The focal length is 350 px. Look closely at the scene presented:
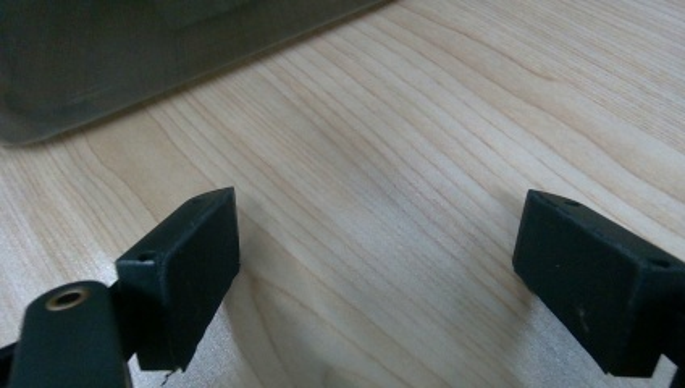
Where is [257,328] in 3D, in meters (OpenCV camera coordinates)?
(-0.022, 0.036, 0.093)

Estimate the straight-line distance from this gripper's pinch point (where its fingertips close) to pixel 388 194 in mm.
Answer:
9

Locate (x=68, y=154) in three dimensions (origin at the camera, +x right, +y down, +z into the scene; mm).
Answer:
(-94, -13, 120)

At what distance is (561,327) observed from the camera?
0.305ft

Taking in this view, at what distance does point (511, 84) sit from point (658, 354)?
10.0 cm

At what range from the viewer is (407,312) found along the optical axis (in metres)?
0.095

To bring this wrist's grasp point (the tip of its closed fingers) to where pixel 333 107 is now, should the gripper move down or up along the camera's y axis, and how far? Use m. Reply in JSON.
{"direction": "up", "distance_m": 0.038}

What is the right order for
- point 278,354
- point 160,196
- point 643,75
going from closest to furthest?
1. point 278,354
2. point 160,196
3. point 643,75

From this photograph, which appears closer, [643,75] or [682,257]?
[682,257]

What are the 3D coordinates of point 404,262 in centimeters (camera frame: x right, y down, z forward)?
(1.8, 2.0, 10.1)

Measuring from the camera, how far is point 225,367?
0.089m

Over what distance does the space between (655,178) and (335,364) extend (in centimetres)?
11.7

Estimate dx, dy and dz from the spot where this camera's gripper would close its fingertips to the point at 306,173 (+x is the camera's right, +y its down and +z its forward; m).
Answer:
(-0.021, -0.013, 0.003)

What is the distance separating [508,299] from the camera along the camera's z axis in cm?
9.6

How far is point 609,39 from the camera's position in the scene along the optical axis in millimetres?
145

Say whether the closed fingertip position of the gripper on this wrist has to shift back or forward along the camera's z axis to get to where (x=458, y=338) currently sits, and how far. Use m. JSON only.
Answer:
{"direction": "back", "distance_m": 0.021}

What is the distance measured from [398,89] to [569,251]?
0.271 ft

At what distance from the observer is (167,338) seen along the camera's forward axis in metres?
0.061

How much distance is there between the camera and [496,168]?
0.116 meters

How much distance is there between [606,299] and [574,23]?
0.136 metres

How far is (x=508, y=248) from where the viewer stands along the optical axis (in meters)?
0.103

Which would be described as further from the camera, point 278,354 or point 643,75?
point 643,75

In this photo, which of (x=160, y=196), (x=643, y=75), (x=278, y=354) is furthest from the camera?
(x=643, y=75)

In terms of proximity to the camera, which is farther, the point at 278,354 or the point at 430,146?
the point at 430,146

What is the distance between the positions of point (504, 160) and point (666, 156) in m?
0.055

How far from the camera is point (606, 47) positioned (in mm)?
142

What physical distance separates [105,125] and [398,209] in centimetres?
10.8
